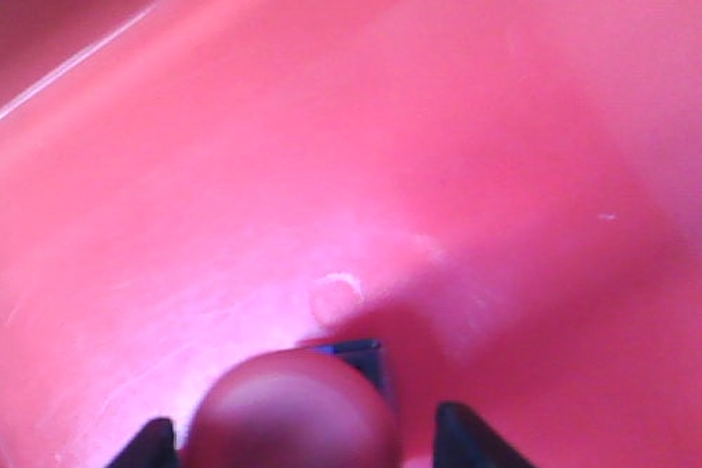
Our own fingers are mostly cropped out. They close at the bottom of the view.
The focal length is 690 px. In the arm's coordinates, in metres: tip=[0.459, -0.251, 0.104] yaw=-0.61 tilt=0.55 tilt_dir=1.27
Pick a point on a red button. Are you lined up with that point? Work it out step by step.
Red button: pixel (297, 463)
Spot straight below the gripper: (317, 466)
Error right in the image ≈ -0.003 m
Error up in the image ≈ 0.000 m
Image right, in the arm's axes = (cos(yaw), sin(yaw)) = (cos(-0.61), sin(-0.61)) = (0.820, -0.573)
Image up, in the arm's axes = (-sin(yaw), cos(yaw)) = (0.573, 0.820)
Move = error right · image right + error up · image up = -0.003 · (0.820, -0.573) + 0.000 · (0.573, 0.820) = (-0.002, 0.002) m
New position = tip + move = (0.459, -0.251) + (-0.002, 0.002) = (0.457, -0.249) m
Distance to move = √((-0.002)² + 0.002²) = 0.003 m
Lined up (within 0.02 m)? 0.003 < 0.02, so yes
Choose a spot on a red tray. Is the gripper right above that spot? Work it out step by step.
Red tray: pixel (136, 164)
Spot straight below the gripper: (317, 466)
Error right in the image ≈ -0.067 m
Error up in the image ≈ 0.081 m
Image right, in the arm's axes = (cos(yaw), sin(yaw)) = (cos(-0.61), sin(-0.61)) = (0.820, -0.573)
Image up, in the arm's axes = (-sin(yaw), cos(yaw)) = (0.573, 0.820)
Move = error right · image right + error up · image up = -0.067 · (0.820, -0.573) + 0.081 · (0.573, 0.820) = (-0.009, 0.105) m
New position = tip + move = (0.459, -0.251) + (-0.009, 0.105) = (0.450, -0.146) m
Distance to move = √((-0.009)² + 0.105²) = 0.105 m
Lined up (within 0.02 m)? 0.105 ≥ 0.02, so no
